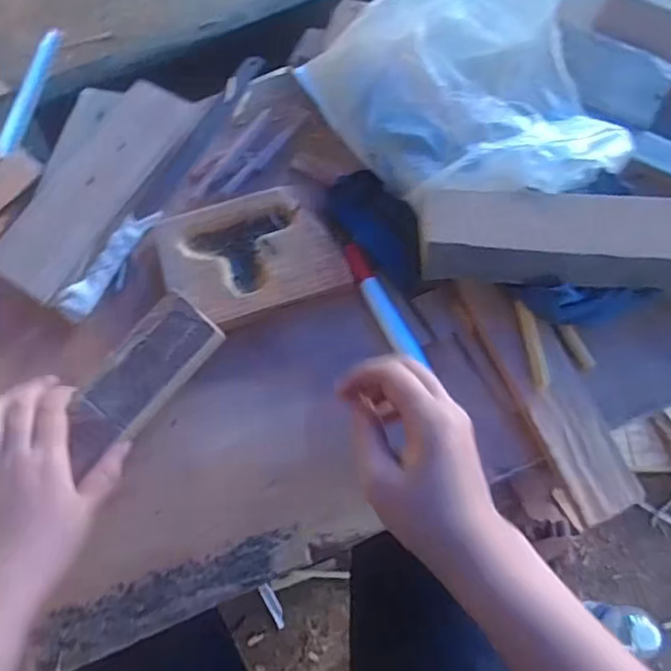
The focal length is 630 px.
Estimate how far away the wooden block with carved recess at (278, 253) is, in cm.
51.0
